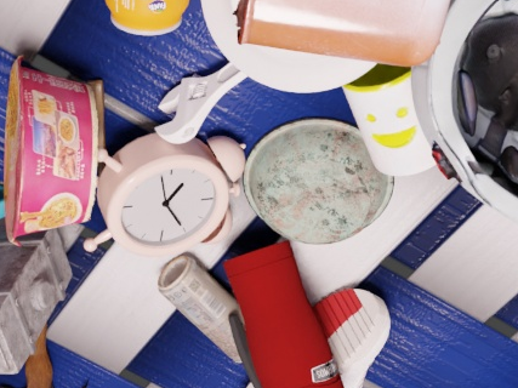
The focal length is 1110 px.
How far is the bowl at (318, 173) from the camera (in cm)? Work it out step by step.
Endpoints: (242, 181), (394, 181)
Actual size ~ 15.7 cm
Apparent size = 394 - 242 = 152 px
Distance from the camera = focal length * actual size / apparent size = 1110 * 15.7 / 152 = 114.7 cm
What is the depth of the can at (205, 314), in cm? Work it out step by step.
Endpoints: (158, 275), (241, 358)
Actual size ~ 13.3 cm
Apparent size = sqrt((241 - 158)**2 + (358 - 275)**2) = 117 px
Distance from the camera = focal length * actual size / apparent size = 1110 * 13.3 / 117 = 126.2 cm
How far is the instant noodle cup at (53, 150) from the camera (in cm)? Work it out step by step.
Endpoints: (20, 56), (15, 242)
Actual size ~ 18.4 cm
Apparent size = sqrt((20 - 15)**2 + (242 - 56)**2) = 186 px
Distance from the camera = focal length * actual size / apparent size = 1110 * 18.4 / 186 = 109.8 cm
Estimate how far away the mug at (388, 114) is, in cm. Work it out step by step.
Endpoints: (377, 65), (407, 176)
Actual size ~ 11.0 cm
Apparent size = sqrt((407 - 377)**2 + (176 - 65)**2) = 115 px
Distance from the camera = focal length * actual size / apparent size = 1110 * 11.0 / 115 = 106.2 cm
